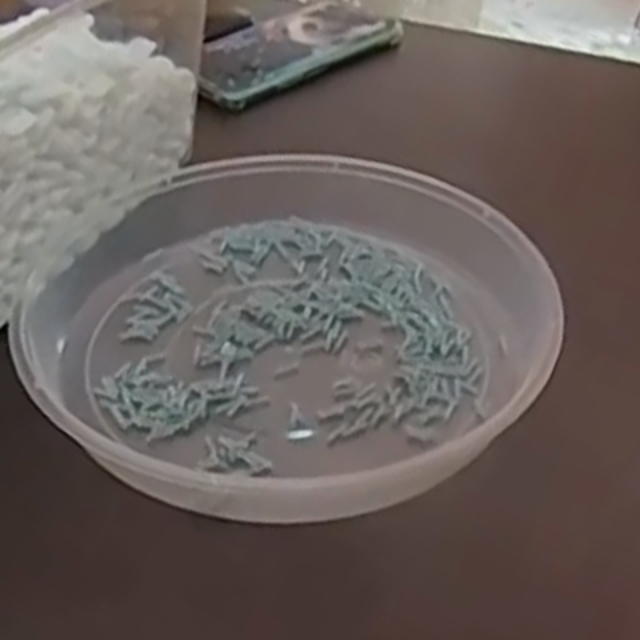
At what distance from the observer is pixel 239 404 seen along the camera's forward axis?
1.525 ft

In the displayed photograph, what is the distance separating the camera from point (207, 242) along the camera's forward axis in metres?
0.56

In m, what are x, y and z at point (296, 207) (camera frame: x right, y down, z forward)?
(-0.013, -0.062, 0.581)

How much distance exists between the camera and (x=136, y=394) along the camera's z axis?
1.541 ft

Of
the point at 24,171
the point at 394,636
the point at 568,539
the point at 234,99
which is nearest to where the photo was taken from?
the point at 394,636

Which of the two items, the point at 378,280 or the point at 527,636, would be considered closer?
the point at 527,636

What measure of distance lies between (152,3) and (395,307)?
39.1 cm

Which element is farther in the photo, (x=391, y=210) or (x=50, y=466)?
(x=391, y=210)

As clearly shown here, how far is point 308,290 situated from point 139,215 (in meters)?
0.13

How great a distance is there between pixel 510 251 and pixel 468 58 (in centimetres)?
30.4

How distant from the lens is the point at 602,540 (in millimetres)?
414

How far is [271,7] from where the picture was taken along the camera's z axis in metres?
0.80

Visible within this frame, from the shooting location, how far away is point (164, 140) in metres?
0.60

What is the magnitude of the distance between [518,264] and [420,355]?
6.8 cm

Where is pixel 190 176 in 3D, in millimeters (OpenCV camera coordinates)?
(-69, -76, 560)

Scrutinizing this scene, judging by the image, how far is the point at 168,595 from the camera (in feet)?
1.27

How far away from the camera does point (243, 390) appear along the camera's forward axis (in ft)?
1.54

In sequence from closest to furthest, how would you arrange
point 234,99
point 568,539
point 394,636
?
point 394,636
point 568,539
point 234,99

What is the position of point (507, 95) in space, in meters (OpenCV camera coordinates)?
(0.137, -0.165, 0.772)

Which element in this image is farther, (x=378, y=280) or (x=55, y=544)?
(x=378, y=280)

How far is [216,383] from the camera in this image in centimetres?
47.4

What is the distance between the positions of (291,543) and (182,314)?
0.513ft

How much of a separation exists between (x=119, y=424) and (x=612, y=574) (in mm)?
208
